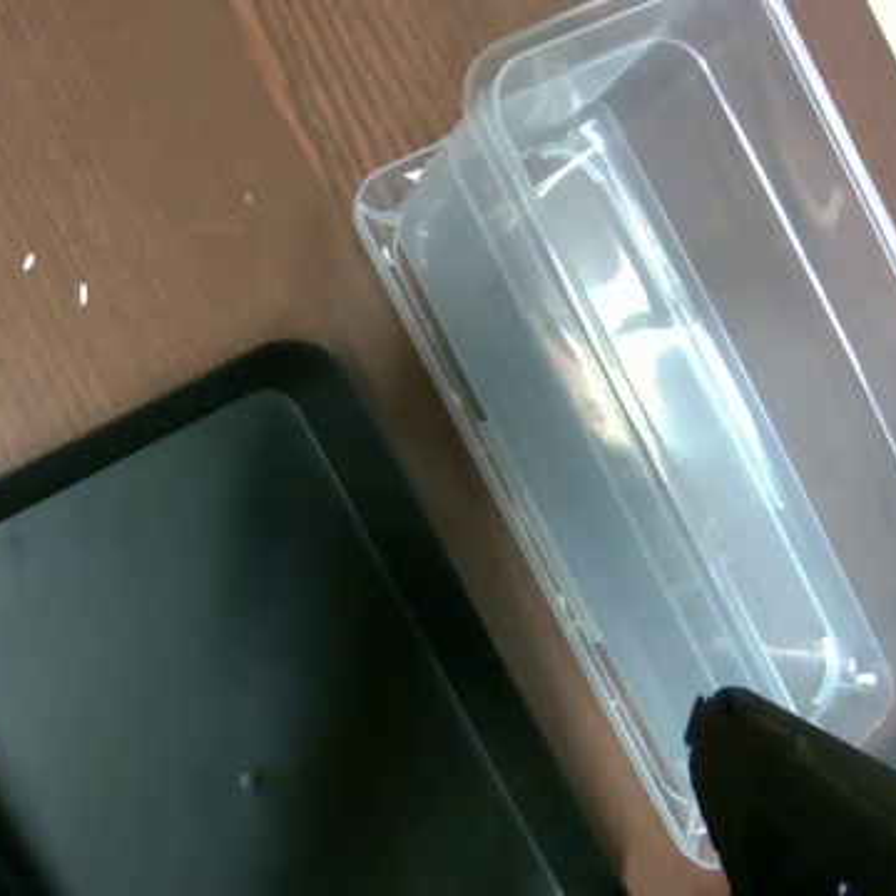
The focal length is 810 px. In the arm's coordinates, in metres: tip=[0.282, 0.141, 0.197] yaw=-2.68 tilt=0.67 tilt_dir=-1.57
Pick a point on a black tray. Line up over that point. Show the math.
Black tray: pixel (177, 650)
Going straight down, the gripper lands at: (140, 616)
Gap right in the image: about 0.014 m
Gap up in the image: about -0.012 m
Image right, in the arm's axes = (cos(yaw), sin(yaw)) = (cos(-2.68), sin(-2.68)) = (-0.895, -0.445)
Image up, in the arm's axes = (-sin(yaw), cos(yaw)) = (0.445, -0.895)
Move = gap right * image right + gap up * image up = 0.014 * (-0.895, -0.445) + (-0.012) * (0.445, -0.895) = (-0.018, 0.005) m
Target = tip + move = (0.282, 0.141) + (-0.018, 0.005) = (0.264, 0.146) m
Distance to move = sqrt((-0.018)^2 + 0.005^2) = 0.019 m
Lined up already (within 0.02 m)? 0.019 < 0.02, so yes
